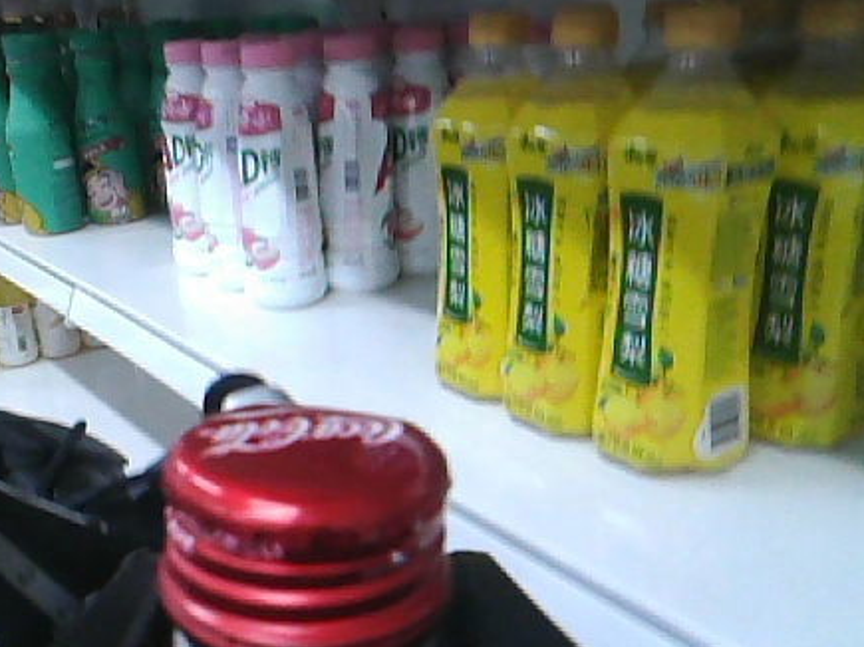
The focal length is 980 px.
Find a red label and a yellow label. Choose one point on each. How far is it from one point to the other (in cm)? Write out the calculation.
Red label: at (261, 116), depth ≈ 70.2 cm
Yellow label: at (835, 195), depth ≈ 42.6 cm
Offset in the image plane ≈ 28.3 cm
Depth offset = 70.2 − 42.6 = 27.6 cm
Straight-line distance = √(offset in the image plane² + depth offset²) = √(28.3² + 27.6²) = 39.5 cm
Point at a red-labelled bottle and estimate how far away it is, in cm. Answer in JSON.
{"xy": [304, 566], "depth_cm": 8.6}
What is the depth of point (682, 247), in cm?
41.5
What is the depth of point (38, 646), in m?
0.283
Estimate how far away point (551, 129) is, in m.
0.456
